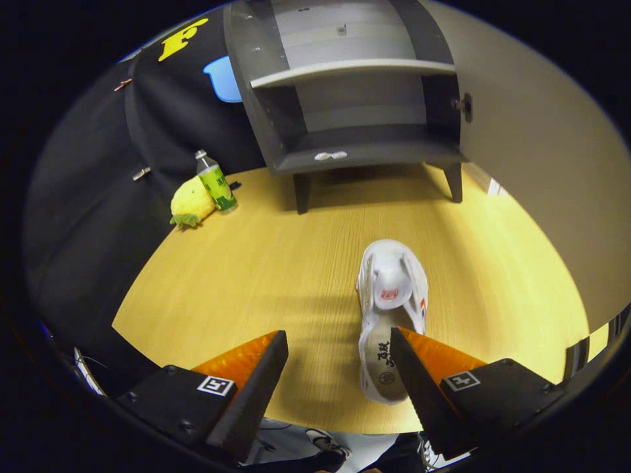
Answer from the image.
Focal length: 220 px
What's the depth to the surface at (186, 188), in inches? 20.1 in
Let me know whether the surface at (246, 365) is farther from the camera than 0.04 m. yes
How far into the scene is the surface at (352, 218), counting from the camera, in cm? 39.9 cm
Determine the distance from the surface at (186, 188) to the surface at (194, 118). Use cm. 42.6 cm
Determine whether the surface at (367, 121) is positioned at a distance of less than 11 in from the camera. no
